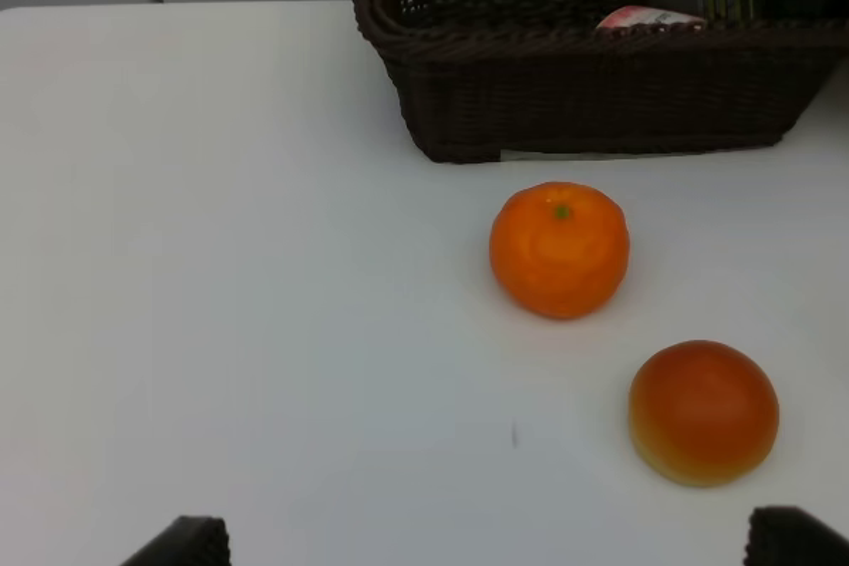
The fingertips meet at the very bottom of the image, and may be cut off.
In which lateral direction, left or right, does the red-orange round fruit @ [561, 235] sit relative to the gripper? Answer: right
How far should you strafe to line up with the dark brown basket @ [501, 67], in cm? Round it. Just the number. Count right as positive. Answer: +2
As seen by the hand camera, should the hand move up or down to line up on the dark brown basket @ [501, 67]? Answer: up
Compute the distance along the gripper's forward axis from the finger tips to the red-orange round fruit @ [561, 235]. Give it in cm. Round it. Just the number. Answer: 30
